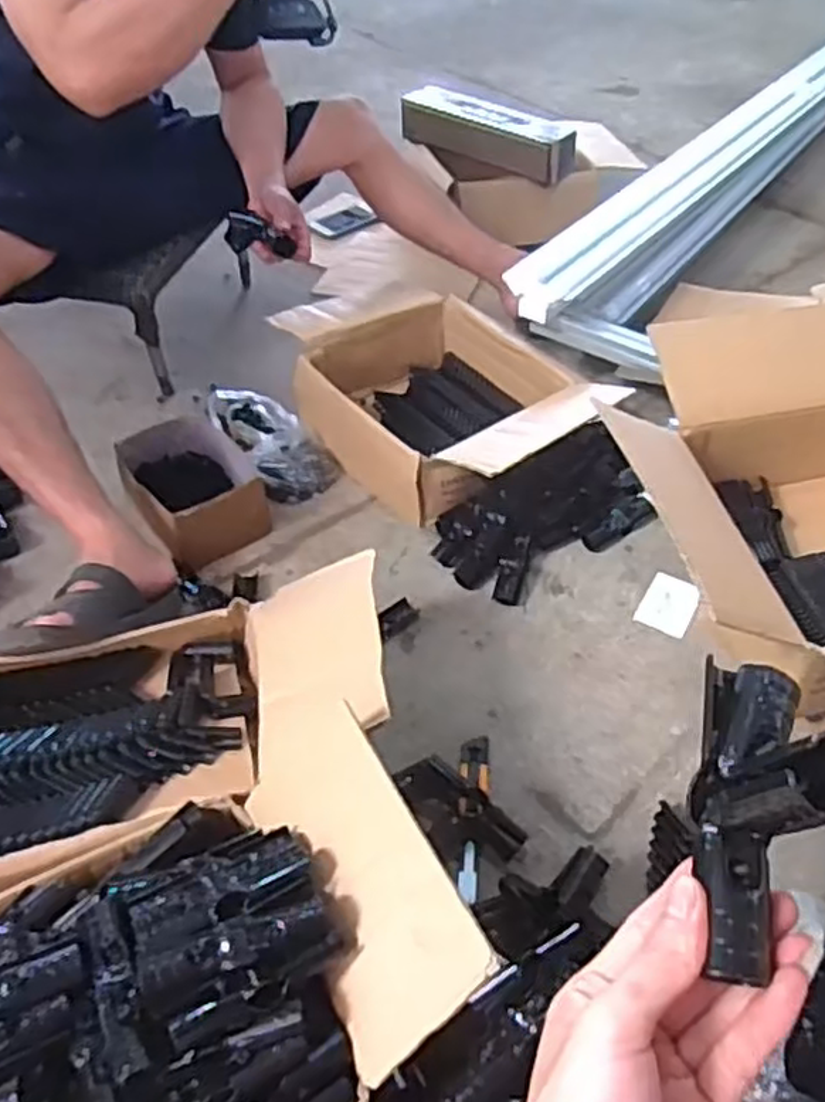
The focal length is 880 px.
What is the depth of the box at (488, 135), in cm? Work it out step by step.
Endpoints: (401, 118), (573, 170)
True size ~ 36.8 cm
Size in the image = sqrt((573 - 401)**2 + (170 - 118)**2) = 180 px
Distance = focal length * true size / size in the image = 880 * 36.8 / 180 = 179.9 cm
